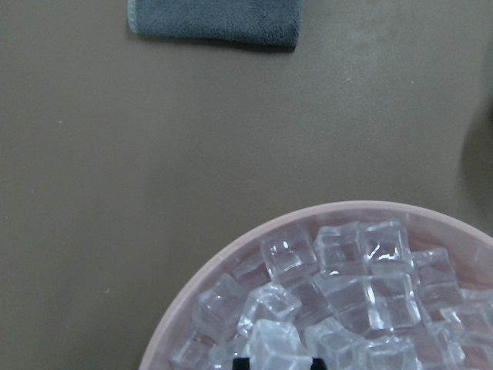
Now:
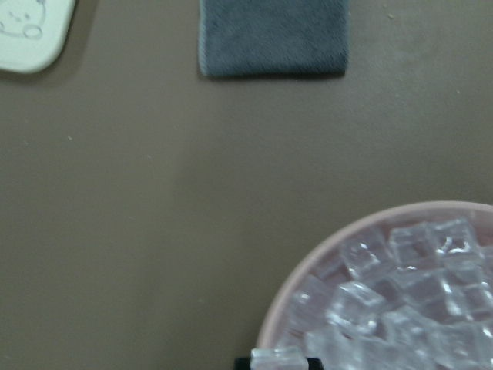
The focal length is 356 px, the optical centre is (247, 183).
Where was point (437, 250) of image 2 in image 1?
[366, 255]
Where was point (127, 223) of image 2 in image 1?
[28, 199]
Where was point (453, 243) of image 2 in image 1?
[383, 249]
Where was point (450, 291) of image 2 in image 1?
[374, 301]
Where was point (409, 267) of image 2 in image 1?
[334, 271]
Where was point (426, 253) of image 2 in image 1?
[354, 258]
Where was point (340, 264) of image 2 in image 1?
[261, 263]
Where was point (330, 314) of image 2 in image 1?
[243, 321]
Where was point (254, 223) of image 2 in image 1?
[178, 208]
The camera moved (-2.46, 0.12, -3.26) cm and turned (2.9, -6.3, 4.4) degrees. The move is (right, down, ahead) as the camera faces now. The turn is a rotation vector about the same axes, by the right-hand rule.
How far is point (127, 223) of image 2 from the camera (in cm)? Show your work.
Same point in image 1: (28, 199)
Lens distortion: small
With the camera's turn undone = (28, 199) rotated by (-2.9, 6.3, -4.4) degrees = (80, 230)
Parallax in x = 80 - 127 = -47 px
Pixels from centre = 80 - 247 = -167 px
Depth = (focal length * move right - pixels from centre * move ahead) / parallax = (356 * (-2.46) - (-167) * (-3.26)) / (-47) = (-875.76 - 544.42) / (-47) = -1420.18 / (-47) = 30.2 cm
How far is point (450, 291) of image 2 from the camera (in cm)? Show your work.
Same point in image 1: (374, 301)
Lens distortion: small
With the camera's turn undone = (374, 301) rotated by (-2.9, 6.3, -4.4) degrees = (433, 315)
Parallax in y = 315 - 291 = 24 px
Pixels from centre = 315 - 183 = 132 px
Depth = (focal length * move down - pixels from centre * move ahead) / parallax = (356 * 0.12 - 132 * (-3.26)) / 24 = (42.72 - (-430.32)) / 24 = 473.04 / 24 = 19.7 cm
